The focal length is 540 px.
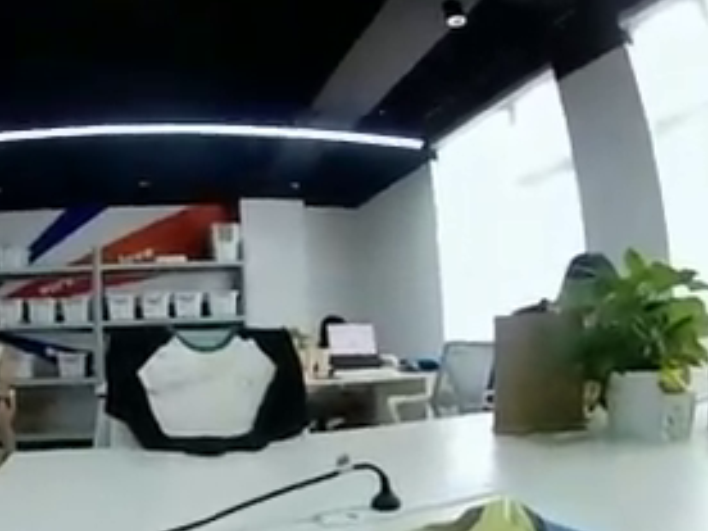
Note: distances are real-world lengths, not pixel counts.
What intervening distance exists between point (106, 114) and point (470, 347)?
3.211m

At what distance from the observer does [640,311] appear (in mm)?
947

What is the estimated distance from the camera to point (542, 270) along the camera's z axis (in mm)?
3597

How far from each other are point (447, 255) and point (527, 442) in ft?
12.291

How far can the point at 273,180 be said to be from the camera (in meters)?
5.643

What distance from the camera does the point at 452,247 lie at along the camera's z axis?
4.613 metres

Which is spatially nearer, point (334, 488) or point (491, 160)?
point (334, 488)

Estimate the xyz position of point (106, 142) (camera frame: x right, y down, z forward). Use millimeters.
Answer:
(-2113, -1153, 4324)

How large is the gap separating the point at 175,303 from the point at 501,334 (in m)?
4.387

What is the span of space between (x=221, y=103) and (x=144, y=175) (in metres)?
1.549

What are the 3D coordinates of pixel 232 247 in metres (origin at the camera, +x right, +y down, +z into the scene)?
(-1.229, -0.192, 5.394)

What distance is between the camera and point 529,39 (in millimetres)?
3248

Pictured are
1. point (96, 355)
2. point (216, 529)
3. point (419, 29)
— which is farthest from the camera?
point (96, 355)

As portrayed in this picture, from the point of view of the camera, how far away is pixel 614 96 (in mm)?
2834

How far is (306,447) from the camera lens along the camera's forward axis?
102.8 cm

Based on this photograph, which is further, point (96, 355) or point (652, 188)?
point (96, 355)

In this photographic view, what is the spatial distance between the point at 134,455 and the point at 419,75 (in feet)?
11.494

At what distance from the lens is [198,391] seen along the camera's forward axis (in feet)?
3.860

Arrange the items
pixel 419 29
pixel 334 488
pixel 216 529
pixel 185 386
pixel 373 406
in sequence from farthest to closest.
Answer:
pixel 373 406 → pixel 419 29 → pixel 185 386 → pixel 334 488 → pixel 216 529

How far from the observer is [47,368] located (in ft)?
14.427

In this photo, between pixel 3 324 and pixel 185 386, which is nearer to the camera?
pixel 185 386

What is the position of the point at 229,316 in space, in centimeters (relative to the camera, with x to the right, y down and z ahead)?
(-122.6, 50.1, 521.1)

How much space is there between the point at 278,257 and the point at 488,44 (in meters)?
3.164
